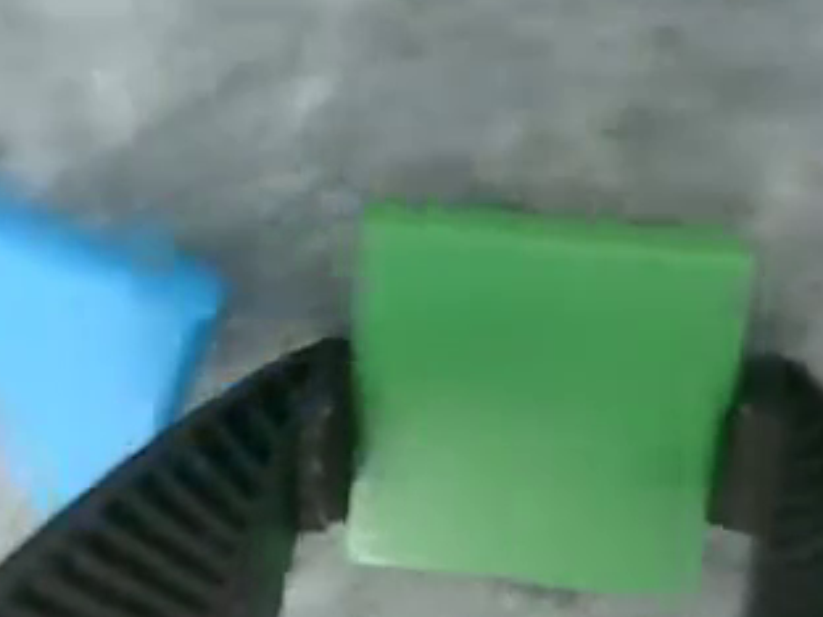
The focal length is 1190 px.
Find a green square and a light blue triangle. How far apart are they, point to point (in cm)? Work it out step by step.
Green square: at (547, 362), depth ≈ 11.2 cm
Light blue triangle: at (72, 330), depth ≈ 11.3 cm
Gap in the image plane ≈ 4.5 cm
Depth gap = 11.3 - 11.2 = 0.1 cm
Straight-line distance = √(gap in the image plane² + depth gap²) = √(4.5² + 0.1²) = 4.5 cm
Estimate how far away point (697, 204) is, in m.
0.11
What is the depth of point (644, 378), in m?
0.11
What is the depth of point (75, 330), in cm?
11.3
